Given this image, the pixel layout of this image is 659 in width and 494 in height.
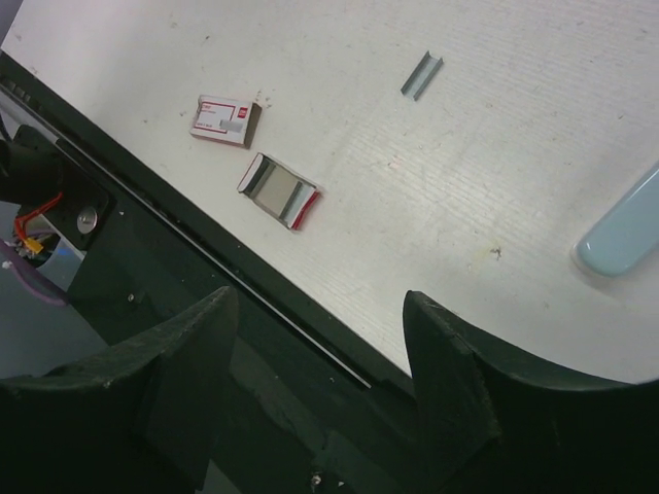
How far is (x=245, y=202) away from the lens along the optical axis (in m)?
0.36

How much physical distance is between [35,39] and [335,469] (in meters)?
0.62

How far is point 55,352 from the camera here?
0.44 meters

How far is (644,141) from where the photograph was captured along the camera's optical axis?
24.9 centimetres

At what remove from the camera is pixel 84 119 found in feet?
1.52

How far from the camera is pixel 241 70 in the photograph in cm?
38.0

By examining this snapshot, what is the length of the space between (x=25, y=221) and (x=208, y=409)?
449mm

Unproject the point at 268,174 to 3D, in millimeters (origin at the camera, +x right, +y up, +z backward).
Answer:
(-51, 62, -351)

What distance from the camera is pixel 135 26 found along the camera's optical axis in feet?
1.46

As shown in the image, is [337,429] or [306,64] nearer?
[337,429]

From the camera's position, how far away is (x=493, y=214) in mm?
278

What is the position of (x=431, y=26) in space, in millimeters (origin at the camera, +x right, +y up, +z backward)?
(81, 170, -311)

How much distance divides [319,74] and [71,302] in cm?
35.1

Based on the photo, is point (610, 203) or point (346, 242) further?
point (346, 242)

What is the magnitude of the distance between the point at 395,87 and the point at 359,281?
15.4 centimetres

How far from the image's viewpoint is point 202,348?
0.348 feet

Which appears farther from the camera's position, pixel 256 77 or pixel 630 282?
pixel 256 77

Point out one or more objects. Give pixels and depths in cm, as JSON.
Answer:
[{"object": "red-and-white staple box", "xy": [224, 119], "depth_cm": 36.5}]
